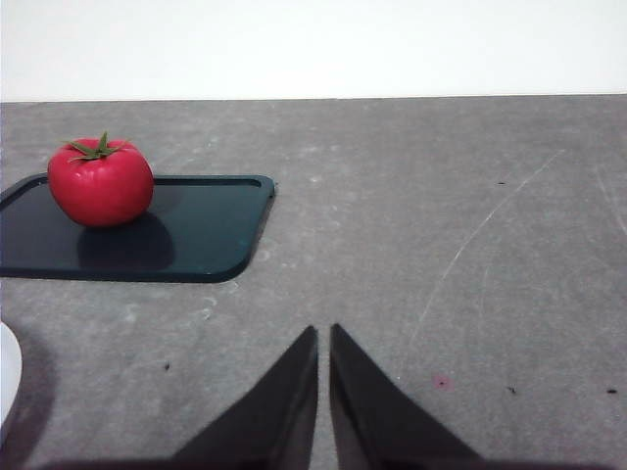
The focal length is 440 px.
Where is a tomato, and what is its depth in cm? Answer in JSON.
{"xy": [101, 182], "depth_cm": 35.1}
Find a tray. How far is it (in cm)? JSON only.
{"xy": [211, 225], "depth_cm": 38.6}
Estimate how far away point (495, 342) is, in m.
0.270
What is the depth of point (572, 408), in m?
0.230
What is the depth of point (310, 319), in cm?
29.1
